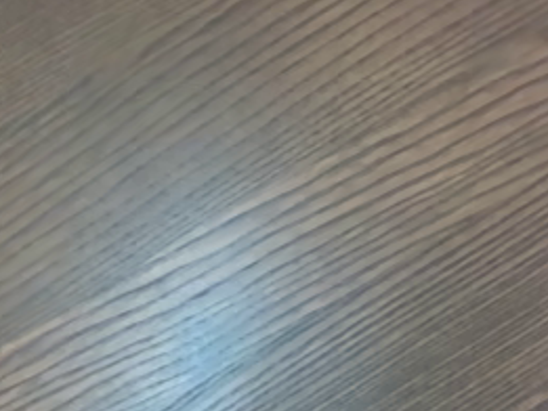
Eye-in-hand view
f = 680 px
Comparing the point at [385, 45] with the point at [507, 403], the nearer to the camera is the point at [507, 403].
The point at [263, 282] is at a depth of 37.4 centimetres.
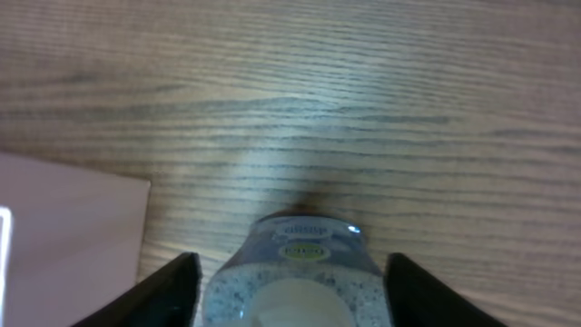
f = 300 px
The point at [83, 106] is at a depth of 22.3 centimetres.
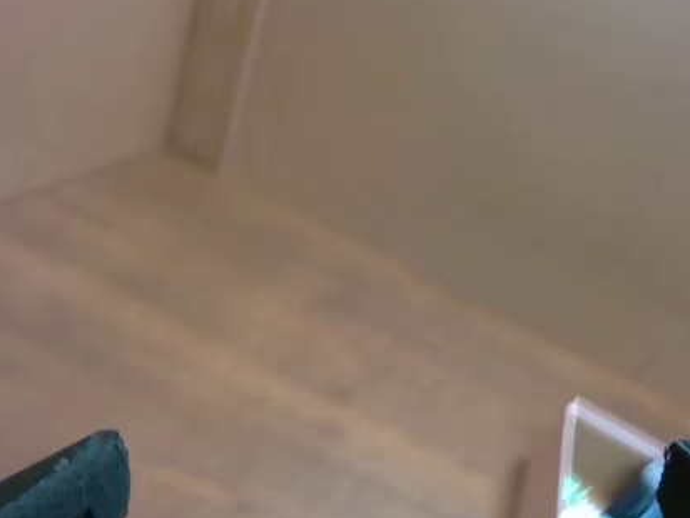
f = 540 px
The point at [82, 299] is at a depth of 63.3 centimetres.
